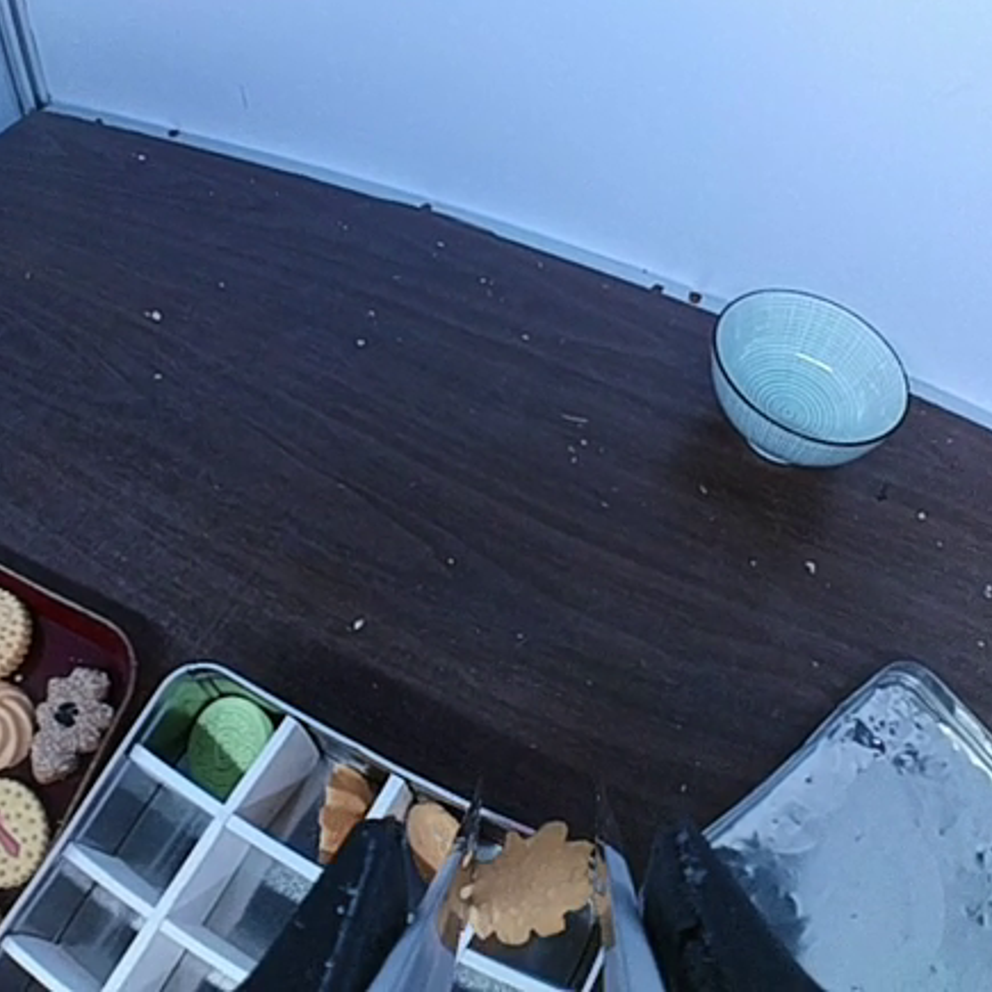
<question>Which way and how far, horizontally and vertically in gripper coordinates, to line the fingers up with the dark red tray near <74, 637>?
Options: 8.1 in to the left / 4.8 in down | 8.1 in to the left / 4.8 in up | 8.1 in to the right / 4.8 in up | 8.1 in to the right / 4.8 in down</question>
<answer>8.1 in to the left / 4.8 in down</answer>
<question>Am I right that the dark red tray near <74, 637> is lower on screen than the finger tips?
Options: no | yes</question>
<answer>no</answer>
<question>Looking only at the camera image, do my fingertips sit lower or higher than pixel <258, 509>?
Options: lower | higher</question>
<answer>lower</answer>
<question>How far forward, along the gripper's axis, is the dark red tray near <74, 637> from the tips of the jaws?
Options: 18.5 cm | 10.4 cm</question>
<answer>18.5 cm</answer>
